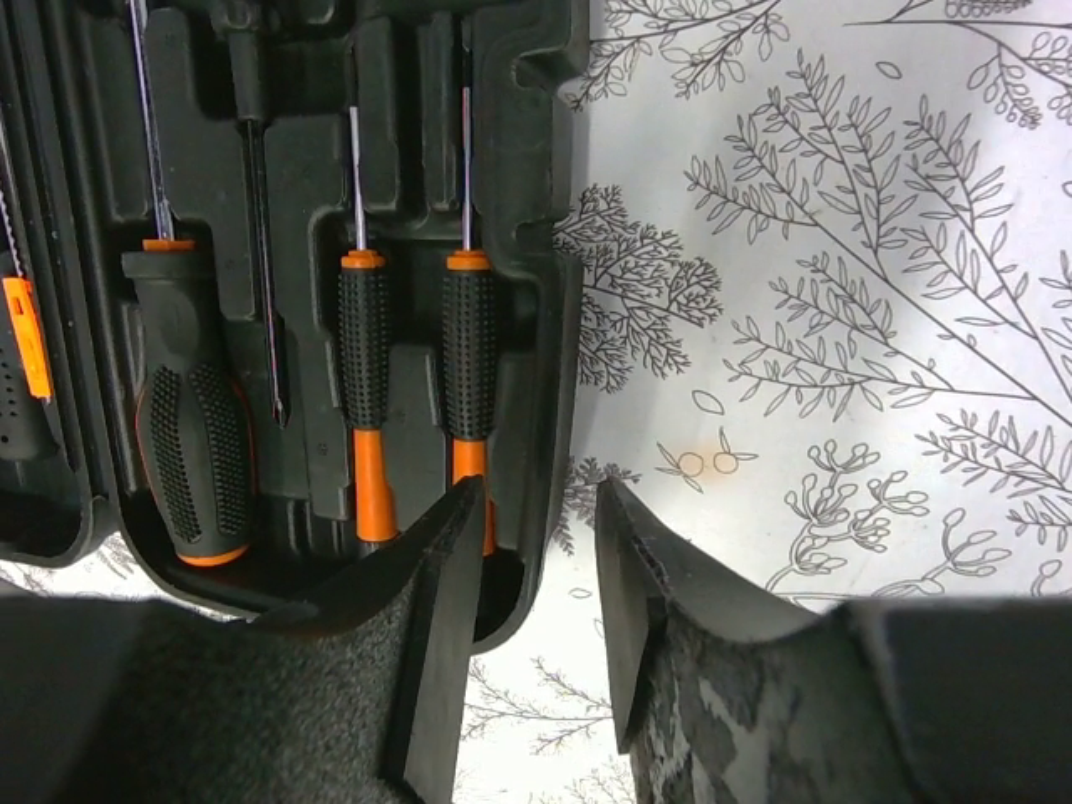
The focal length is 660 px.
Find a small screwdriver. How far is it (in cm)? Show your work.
Location: (471, 359)
Edges: (446, 265), (489, 265)
Span in pixels = 489 - 446 = 43 px
Physical span ≈ 1.0 cm
Depth = focal length * physical span / span in pixels = 660 * 1.0 / 43 = 15.3 cm
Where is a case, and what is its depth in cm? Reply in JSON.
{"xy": [381, 54], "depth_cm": 14.9}
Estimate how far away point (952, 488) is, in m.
0.156
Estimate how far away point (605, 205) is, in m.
0.166
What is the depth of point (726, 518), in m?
0.176
